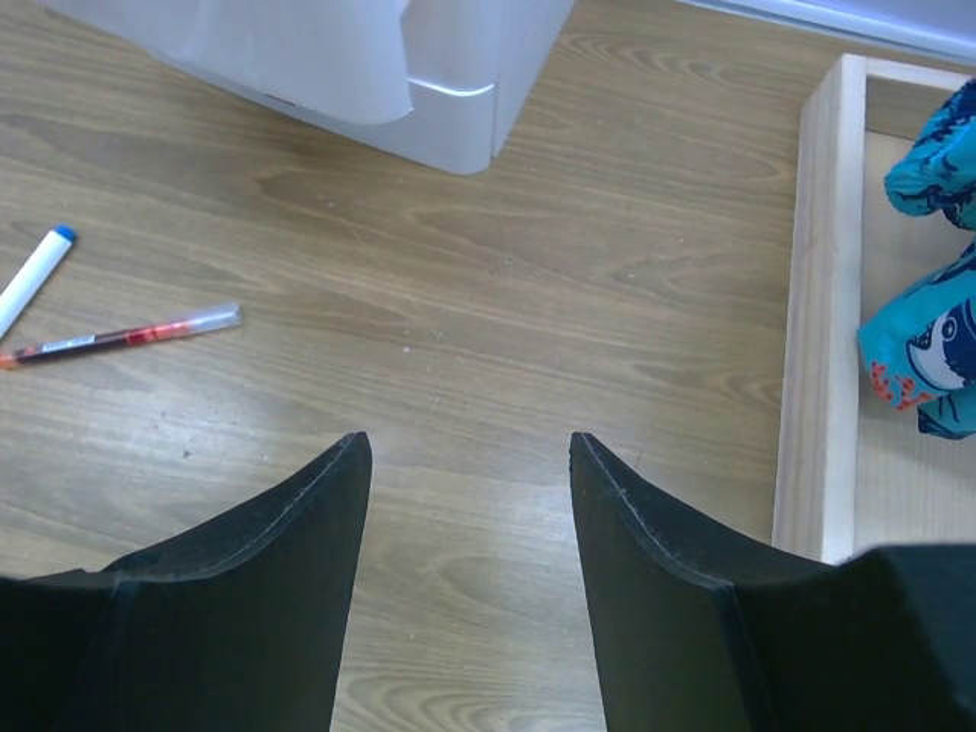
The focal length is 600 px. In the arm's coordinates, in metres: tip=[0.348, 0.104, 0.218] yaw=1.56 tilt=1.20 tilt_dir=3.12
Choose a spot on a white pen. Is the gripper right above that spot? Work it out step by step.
White pen: at (34, 278)
Where the gripper would land: (469, 519)
Error right in the image ≈ -0.268 m
Error up in the image ≈ 0.144 m
Image right, in the arm's axes = (cos(yaw), sin(yaw)) = (cos(1.56), sin(1.56)) = (0.011, 1.000)
Image up, in the arm's axes = (-sin(yaw), cos(yaw)) = (-1.000, 0.011)
Move = error right × image right + error up × image up = -0.268 × (0.011, 1.000) + 0.144 × (-1.000, 0.011) = (-0.147, -0.266) m
Target = tip + move = (0.348, 0.104) + (-0.147, -0.266) = (0.201, -0.162) m
Length of the move = √((-0.147)² + (-0.266)²) = 0.304 m
Lined up (within 0.02 m)? 0.304 ≥ 0.02, so no
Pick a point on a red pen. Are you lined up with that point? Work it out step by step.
Red pen: at (122, 336)
Where the gripper would land: (469, 519)
Error right in the image ≈ -0.208 m
Error up in the image ≈ 0.107 m
Image right, in the arm's axes = (cos(yaw), sin(yaw)) = (cos(1.56), sin(1.56)) = (0.011, 1.000)
Image up, in the arm's axes = (-sin(yaw), cos(yaw)) = (-1.000, 0.011)
Move = error right × image right + error up × image up = -0.208 × (0.011, 1.000) + 0.107 × (-1.000, 0.011) = (-0.109, -0.207) m
Target = tip + move = (0.348, 0.104) + (-0.109, -0.207) = (0.239, -0.103) m
Length of the move = √((-0.109)² + (-0.207)²) = 0.234 m
Lined up (within 0.02 m)? 0.234 ≥ 0.02, so no
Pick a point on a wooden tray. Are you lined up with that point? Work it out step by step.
Wooden tray: at (809, 305)
Where the gripper would land: (469, 519)
Error right in the image ≈ 0.205 m
Error up in the image ≈ 0.121 m
Image right, in the arm's axes = (cos(yaw), sin(yaw)) = (cos(1.56), sin(1.56)) = (0.011, 1.000)
Image up, in the arm's axes = (-sin(yaw), cos(yaw)) = (-1.000, 0.011)
Move = error right × image right + error up × image up = 0.205 × (0.011, 1.000) + 0.121 × (-1.000, 0.011) = (-0.119, 0.206) m
Target = tip + move = (0.348, 0.104) + (-0.119, 0.206) = (0.229, 0.310) m
Length of the move = √((-0.119)² + 0.206²) = 0.238 m
Lined up (within 0.02 m)? 0.238 ≥ 0.02, so no
